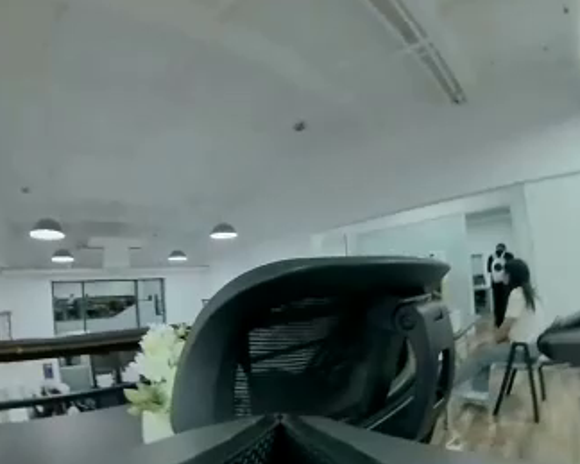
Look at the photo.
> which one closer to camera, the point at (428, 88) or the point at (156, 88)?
point at (156, 88)
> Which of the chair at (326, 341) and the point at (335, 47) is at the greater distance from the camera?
point at (335, 47)
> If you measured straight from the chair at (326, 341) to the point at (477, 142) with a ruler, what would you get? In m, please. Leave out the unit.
3.63
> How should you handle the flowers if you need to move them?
Grip them gently and low down, without squeezing the petals.
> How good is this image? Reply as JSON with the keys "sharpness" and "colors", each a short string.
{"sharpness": "soft and somewhat blurry", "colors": "muted, with a cool greenish-grey tint"}
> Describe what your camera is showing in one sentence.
An office-like room with a black mesh-backed office chair up close, pale flowers beside it, dome-shaped hanging lamps, and people in the background on the right.
